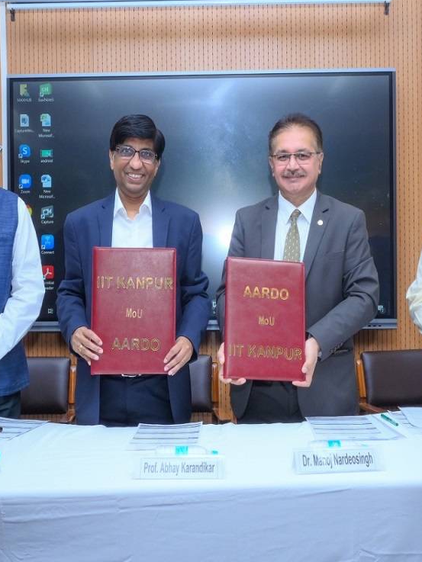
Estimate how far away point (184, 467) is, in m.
1.234
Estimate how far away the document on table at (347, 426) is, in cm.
156.6
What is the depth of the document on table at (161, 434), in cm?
151.6
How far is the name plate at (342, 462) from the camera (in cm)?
126.0
